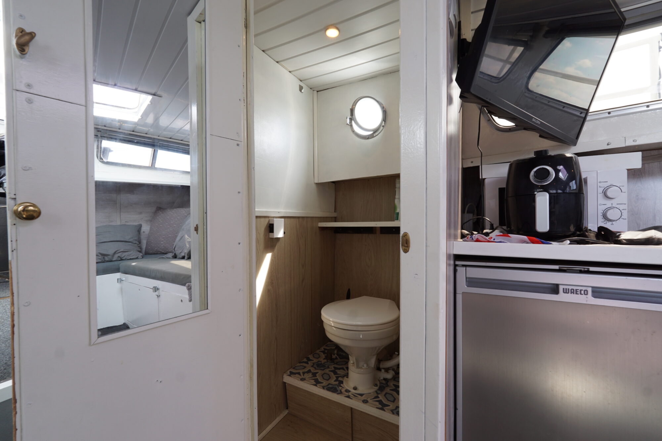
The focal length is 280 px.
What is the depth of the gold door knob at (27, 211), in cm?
51.3
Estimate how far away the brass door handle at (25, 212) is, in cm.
51.3
